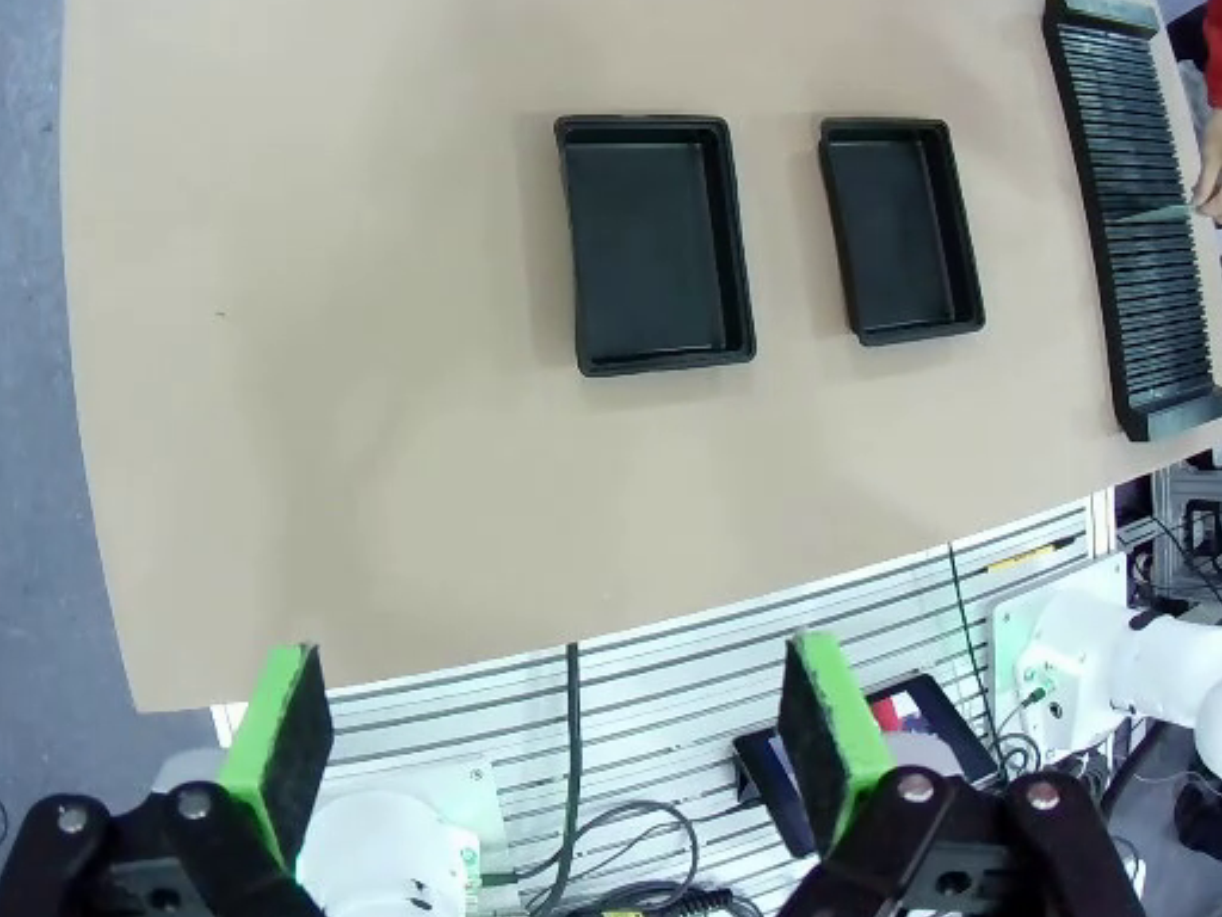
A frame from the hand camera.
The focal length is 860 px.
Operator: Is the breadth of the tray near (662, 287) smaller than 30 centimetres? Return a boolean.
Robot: True
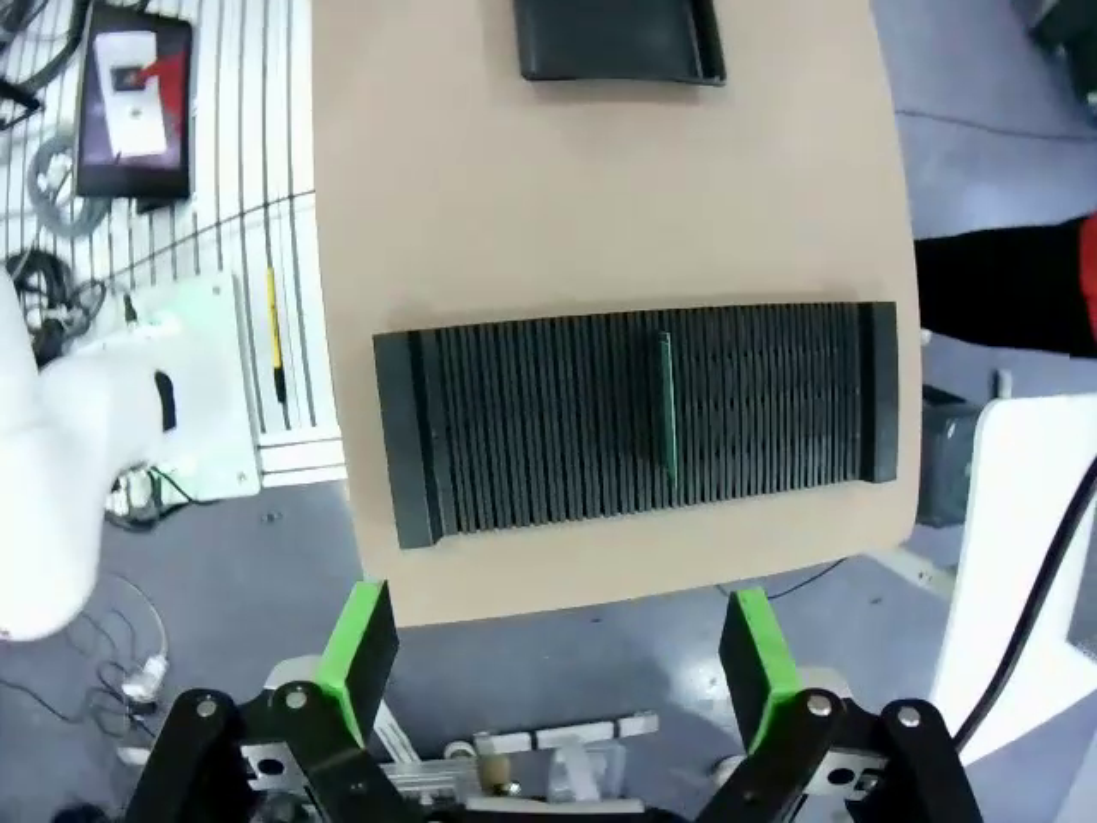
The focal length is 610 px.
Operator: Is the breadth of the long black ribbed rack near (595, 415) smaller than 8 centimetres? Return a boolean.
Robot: False
